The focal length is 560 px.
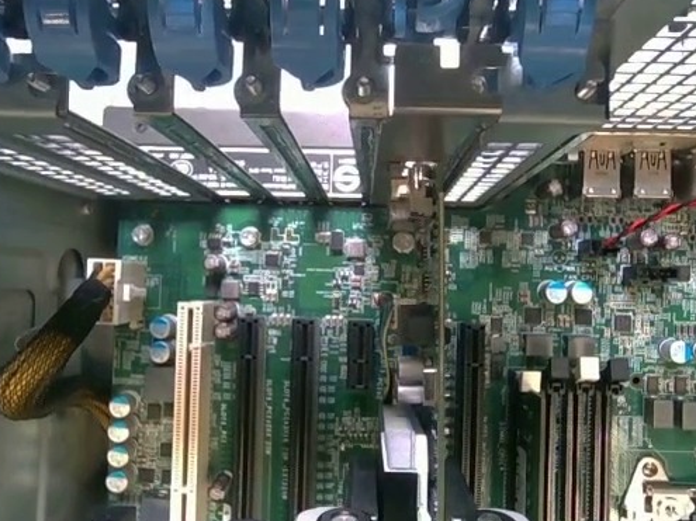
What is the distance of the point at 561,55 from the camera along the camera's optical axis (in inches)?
3.52

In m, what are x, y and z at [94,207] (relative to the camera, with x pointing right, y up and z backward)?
(-0.096, 0.020, -0.211)

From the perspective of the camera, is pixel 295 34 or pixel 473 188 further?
pixel 473 188

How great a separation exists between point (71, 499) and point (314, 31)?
0.625ft

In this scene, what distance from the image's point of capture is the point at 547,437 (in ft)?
0.628

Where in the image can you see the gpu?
(415,344)

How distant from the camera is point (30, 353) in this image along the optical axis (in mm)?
147

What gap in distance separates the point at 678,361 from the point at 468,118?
0.149 meters

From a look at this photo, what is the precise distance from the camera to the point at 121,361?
21.4cm

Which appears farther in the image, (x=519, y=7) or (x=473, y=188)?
(x=473, y=188)

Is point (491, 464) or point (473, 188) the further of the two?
point (491, 464)

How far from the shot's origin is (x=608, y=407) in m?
0.199

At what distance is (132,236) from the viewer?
21.5 centimetres

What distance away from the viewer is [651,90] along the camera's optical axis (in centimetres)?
13.9

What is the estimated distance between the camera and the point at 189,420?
0.199 metres

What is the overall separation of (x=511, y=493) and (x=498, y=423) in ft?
0.084

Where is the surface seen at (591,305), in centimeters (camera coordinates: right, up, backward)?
(9.2, -1.7, -20.6)

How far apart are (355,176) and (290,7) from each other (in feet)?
0.398
